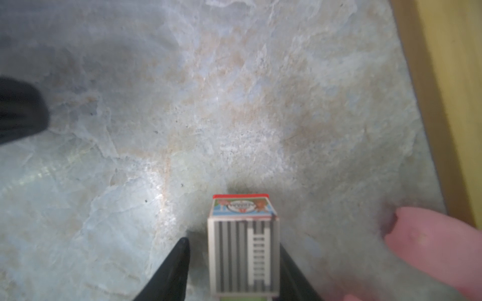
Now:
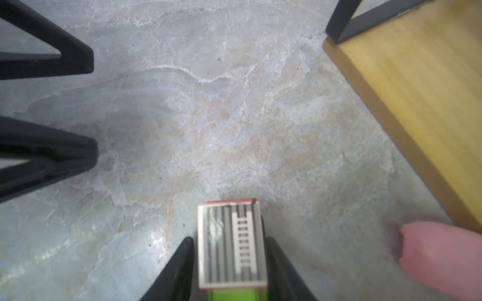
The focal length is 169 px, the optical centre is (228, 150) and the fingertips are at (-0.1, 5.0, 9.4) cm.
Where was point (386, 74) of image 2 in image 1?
[452, 34]
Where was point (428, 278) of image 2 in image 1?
[410, 258]
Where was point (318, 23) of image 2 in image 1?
out of view
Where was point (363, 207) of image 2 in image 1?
[368, 187]
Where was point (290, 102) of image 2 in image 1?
[322, 55]
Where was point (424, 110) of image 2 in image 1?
[475, 92]
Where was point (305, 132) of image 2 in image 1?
[331, 97]
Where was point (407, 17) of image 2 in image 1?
out of view
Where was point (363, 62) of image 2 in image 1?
[431, 10]
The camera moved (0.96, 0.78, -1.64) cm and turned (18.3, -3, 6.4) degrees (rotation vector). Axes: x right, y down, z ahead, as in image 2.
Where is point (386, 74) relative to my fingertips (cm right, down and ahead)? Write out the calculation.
In image 1: (452, 34)
Lens distortion: small
With the camera's turn undone = (452, 34) rotated by (-18.3, 3, -6.4) degrees = (426, 76)
Parallax in x = 426 - 386 = 40 px
Pixels from centre = 426 - 228 = 198 px
Depth = (focal length * move right - pixels from centre * move ahead) / parallax = (169 * 0.96 - 198 * (-1.64)) / 40 = (162.24 - (-324.72)) / 40 = 486.96 / 40 = 12.2 cm
Right of the camera: about 11.5 cm
Down from the camera: about -5.1 cm
From the fingertips = (right, down, depth) - fingertips = (11.5, -5.1, 12.2) - (-0.1, 5.0, 9.4) = (11.6, -10.1, 2.8) cm
Would closing now pinch that exact spot? no
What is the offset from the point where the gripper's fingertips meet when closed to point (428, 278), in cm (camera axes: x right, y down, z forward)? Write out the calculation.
In image 1: (410, 258)
Lens distortion: small
With the camera's turn undone = (410, 258) rotated by (-18.3, 3, -6.4) degrees = (514, 337)
Parallax in x = 514 - 428 = 86 px
Pixels from centre = 514 - 228 = 286 px
Depth = (focal length * move right - pixels from centre * move ahead) / parallax = (169 * 0.96 - 286 * (-1.64)) / 86 = (162.24 - (-469.04)) / 86 = 631.28 / 86 = 7.3 cm
Right of the camera: about 8.7 cm
Down from the camera: about 5.2 cm
From the fingertips = (right, down, depth) - fingertips = (8.7, 5.2, 7.3) - (-0.1, 5.0, 9.4) = (8.8, 0.2, -2.1) cm
Would closing now pinch that exact spot? no
